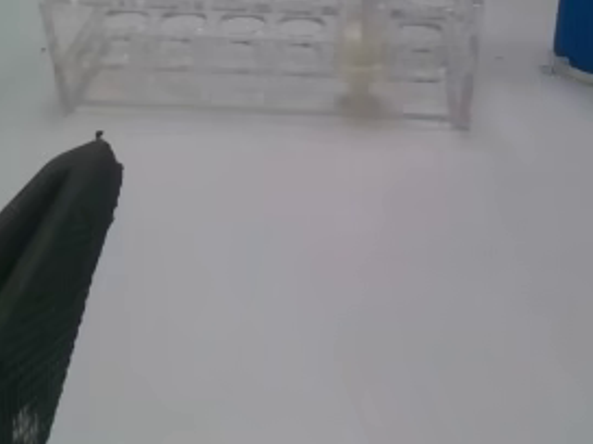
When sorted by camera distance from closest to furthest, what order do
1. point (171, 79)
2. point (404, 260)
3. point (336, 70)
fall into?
point (404, 260) → point (336, 70) → point (171, 79)

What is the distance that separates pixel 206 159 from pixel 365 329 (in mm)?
141

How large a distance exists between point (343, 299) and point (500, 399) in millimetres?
78

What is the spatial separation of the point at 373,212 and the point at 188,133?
0.120 m

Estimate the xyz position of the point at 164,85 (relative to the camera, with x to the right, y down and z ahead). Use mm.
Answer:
(-78, -81, 424)

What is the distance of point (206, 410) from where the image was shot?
0.270 m

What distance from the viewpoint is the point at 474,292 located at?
312 mm

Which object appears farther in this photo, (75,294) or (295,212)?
(295,212)

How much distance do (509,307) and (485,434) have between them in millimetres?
65

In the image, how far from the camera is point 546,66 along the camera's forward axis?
465 mm

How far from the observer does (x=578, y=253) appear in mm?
331

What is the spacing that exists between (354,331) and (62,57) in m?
0.237

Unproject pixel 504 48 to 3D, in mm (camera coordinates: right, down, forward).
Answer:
(146, -121, 485)

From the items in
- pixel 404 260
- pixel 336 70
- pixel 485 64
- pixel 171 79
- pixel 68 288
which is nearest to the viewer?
pixel 68 288

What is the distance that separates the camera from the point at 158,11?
386 mm

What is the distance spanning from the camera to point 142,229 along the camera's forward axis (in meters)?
0.344

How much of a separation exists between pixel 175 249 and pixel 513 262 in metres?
0.158

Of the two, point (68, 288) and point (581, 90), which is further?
point (581, 90)

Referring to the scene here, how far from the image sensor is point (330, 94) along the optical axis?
0.421 m

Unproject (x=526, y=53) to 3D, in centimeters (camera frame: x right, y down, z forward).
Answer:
(15.9, -11.7, 47.9)

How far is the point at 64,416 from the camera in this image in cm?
26.9

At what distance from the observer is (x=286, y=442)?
0.851 feet

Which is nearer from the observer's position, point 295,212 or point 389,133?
point 295,212
